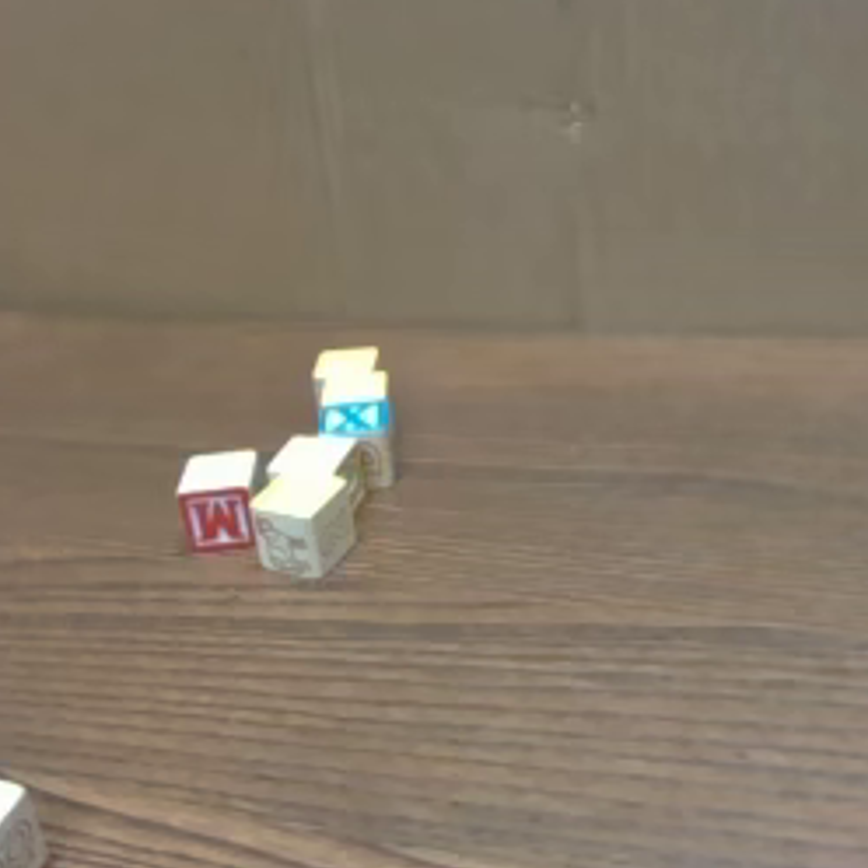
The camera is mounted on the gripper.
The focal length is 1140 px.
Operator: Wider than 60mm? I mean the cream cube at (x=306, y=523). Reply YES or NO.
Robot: NO
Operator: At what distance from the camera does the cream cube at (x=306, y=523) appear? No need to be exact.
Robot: 44cm, roughly.
